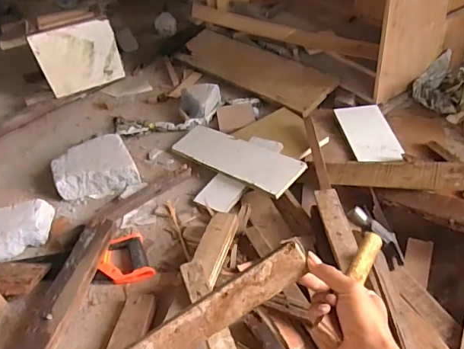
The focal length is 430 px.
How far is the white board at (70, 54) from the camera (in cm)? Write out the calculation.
Edges: (38, 65), (116, 43)
Actual size ≈ 27.6 cm
Apparent size = sqrt((116 - 38)^2 + (65 - 43)^2) = 81 px
Depth = focal length * actual size / apparent size = 430 * 27.6 / 81 = 146.5 cm
